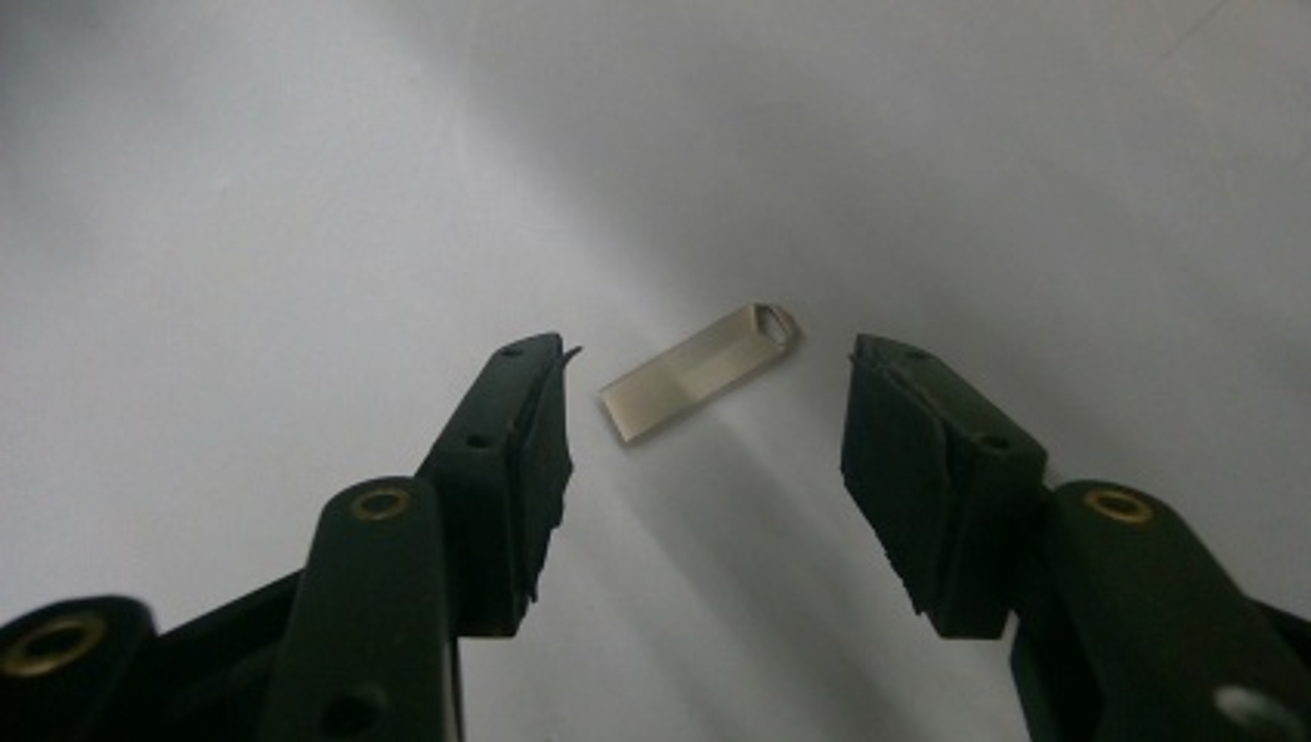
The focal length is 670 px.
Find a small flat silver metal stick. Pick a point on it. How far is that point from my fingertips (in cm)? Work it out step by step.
Where the fingertips would meet: pixel (707, 409), depth ~ 11.2 cm
Small flat silver metal stick: pixel (703, 372), depth ~ 13.2 cm
Forward = object depth - fingertip depth = 13.2 - 11.2 = 2.0 cm
Right of the fingertips ~ 0.1 cm
Down from the fingertips ~ -0.6 cm
Distance = sqrt(forward**2 + right**2 + down**2) = sqrt(2.0**2 + 0.1**2 + (-0.6)**2) = 2.1 cm
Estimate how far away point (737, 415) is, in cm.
13.0
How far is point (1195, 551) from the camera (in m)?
0.06
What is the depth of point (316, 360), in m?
0.15
